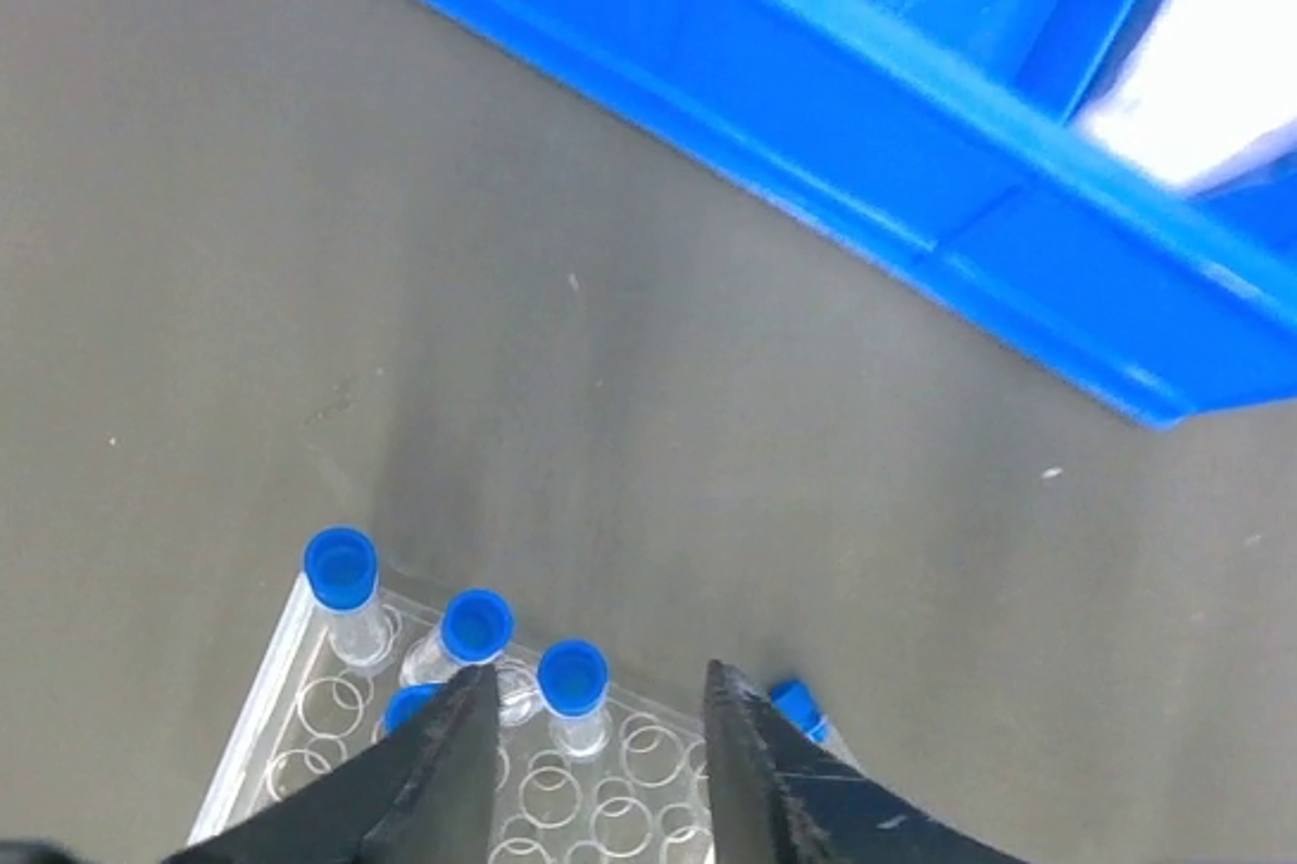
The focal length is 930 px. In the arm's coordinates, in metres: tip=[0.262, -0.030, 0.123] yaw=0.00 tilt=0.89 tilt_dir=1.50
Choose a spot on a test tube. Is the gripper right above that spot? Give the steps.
Test tube: pixel (572, 670)
Going straight down, the gripper lands at: (591, 678)
Gap right in the picture ≈ -0.003 m
Gap up in the picture ≈ 0.001 m
Picture right, in the arm's axes = (cos(yaw), sin(yaw)) = (cos(0.00), sin(0.00)) = (1.000, 0.000)
Picture up, in the arm's axes = (-sin(yaw), cos(yaw)) = (0.000, 1.000)
Move = gap right · picture right + gap up · picture up = -0.003 · (1.000, 0.000) + 0.001 · (0.000, 1.000) = (-0.003, 0.001) m
Target = tip + move = (0.262, -0.030) + (-0.003, 0.001) = (0.259, -0.029) m
Distance to move = √((-0.003)² + 0.001²) = 0.003 m
Lined up (within 0.02 m)? 0.003 < 0.02, so yes
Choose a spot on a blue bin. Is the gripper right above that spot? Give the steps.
Blue bin: pixel (905, 129)
Going straight down, the gripper lands at: (591, 678)
Gap right in the picture ≈ 0.068 m
Gap up in the picture ≈ 0.112 m
Picture right, in the arm's axes = (cos(yaw), sin(yaw)) = (cos(0.00), sin(0.00)) = (1.000, 0.000)
Picture up, in the arm's axes = (-sin(yaw), cos(yaw)) = (0.000, 1.000)
Move = gap right · picture right + gap up · picture up = 0.068 · (1.000, 0.000) + 0.112 · (0.000, 1.000) = (0.068, 0.112) m
Target = tip + move = (0.262, -0.030) + (0.068, 0.112) = (0.330, 0.082) m
Distance to move = √(0.068² + 0.112²) = 0.131 m
Lined up (within 0.02 m)? 0.131 ≥ 0.02, so no
